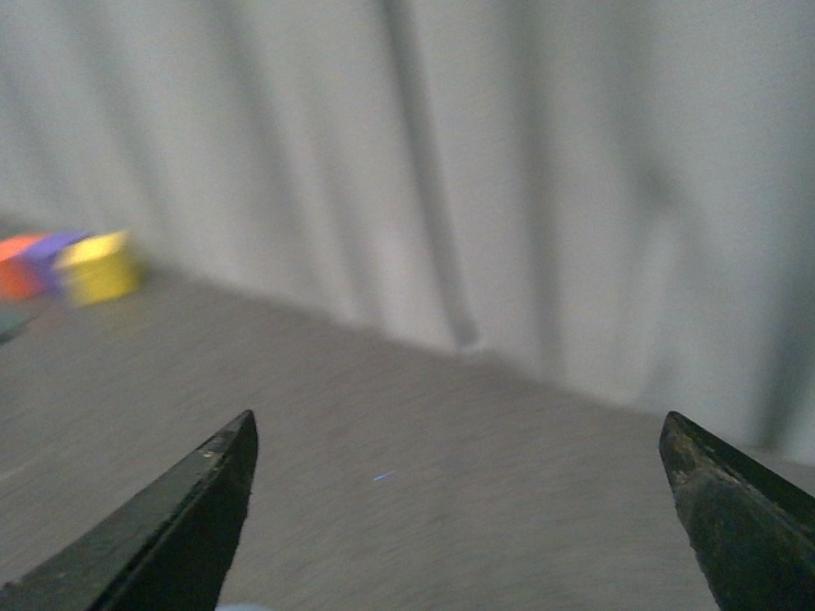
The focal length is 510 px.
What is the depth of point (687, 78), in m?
0.298
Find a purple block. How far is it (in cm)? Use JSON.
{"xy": [41, 255], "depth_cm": 68.7}
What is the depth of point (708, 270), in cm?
35.2
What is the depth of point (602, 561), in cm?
31.0
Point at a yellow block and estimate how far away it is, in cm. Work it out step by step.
Location: (97, 267)
Endpoints: (87, 240), (107, 299)
Apparent size = sqrt((107 - 87)**2 + (299 - 240)**2) = 62 px
Physical size ~ 8.6 cm
Depth = focal length * physical size / apparent size = 510 * 8.6 / 62 = 70.7 cm
